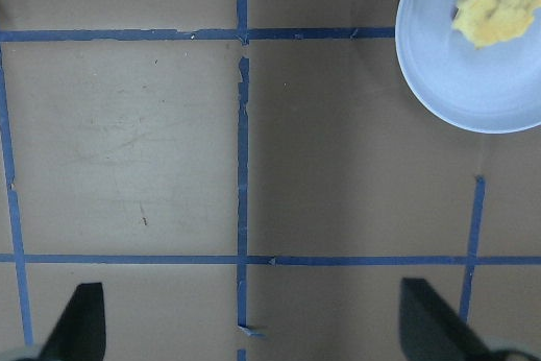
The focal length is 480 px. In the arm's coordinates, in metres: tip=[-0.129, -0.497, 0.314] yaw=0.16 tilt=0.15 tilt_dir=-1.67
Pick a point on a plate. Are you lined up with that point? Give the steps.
Plate: pixel (468, 70)
Going straight down, the gripper lands at: (234, 95)
Gap right in the image: about 0.223 m
Gap up in the image: about 0.026 m
Image right, in the arm's axes = (cos(yaw), sin(yaw)) = (cos(0.16), sin(0.16)) = (0.987, 0.159)
Image up, in the arm's axes = (-sin(yaw), cos(yaw)) = (-0.159, 0.987)
Move = gap right * image right + gap up * image up = 0.223 * (0.987, 0.159) + 0.026 * (-0.159, 0.987) = (0.216, 0.061) m
Target = tip + move = (-0.129, -0.497) + (0.216, 0.061) = (0.087, -0.436) m
Distance to move = sqrt(0.216^2 + 0.061^2) = 0.224 m
Lined up (within 0.02 m)? 0.224 >= 0.02, so no
